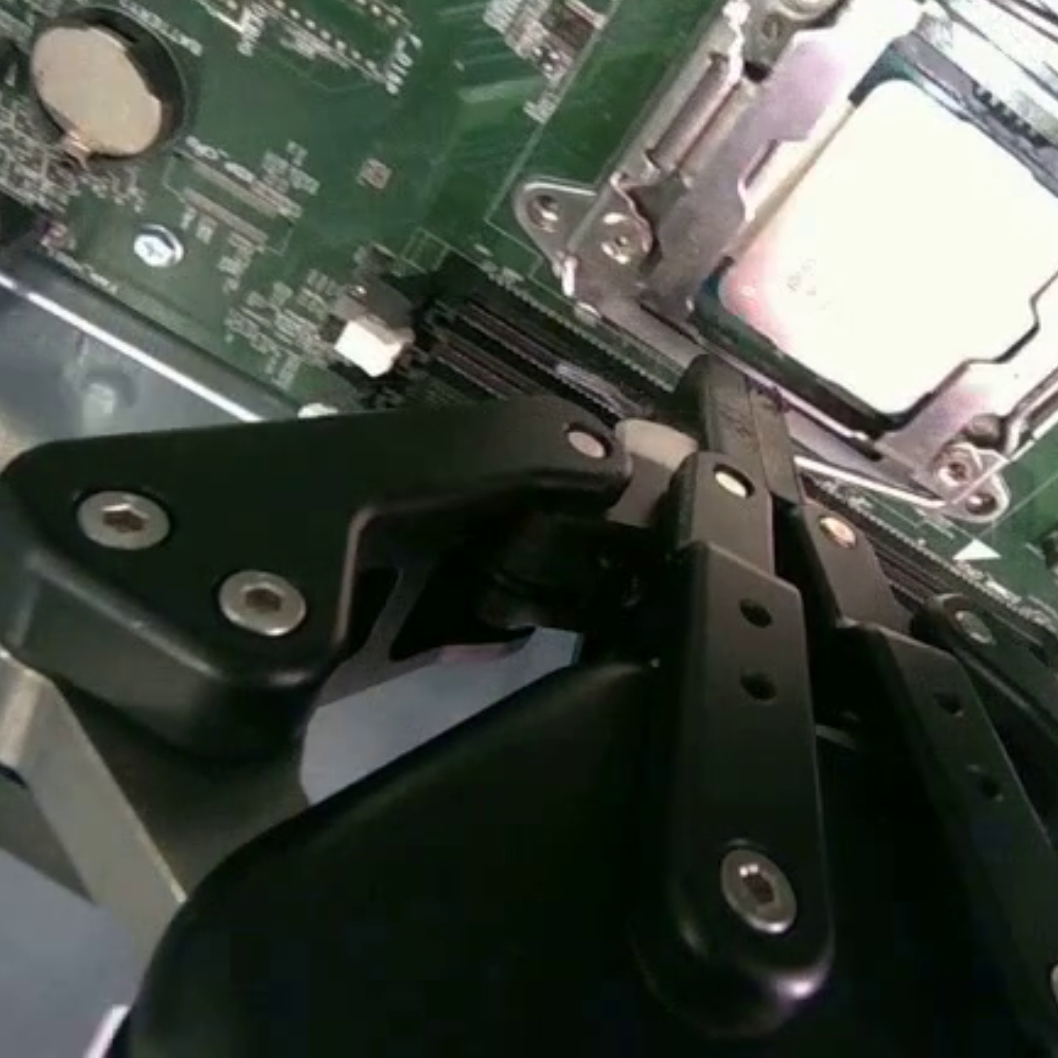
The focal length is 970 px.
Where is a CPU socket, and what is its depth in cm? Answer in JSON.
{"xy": [929, 226], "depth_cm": 14.2}
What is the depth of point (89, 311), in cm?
17.4
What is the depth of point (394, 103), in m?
0.15
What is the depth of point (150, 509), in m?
0.07
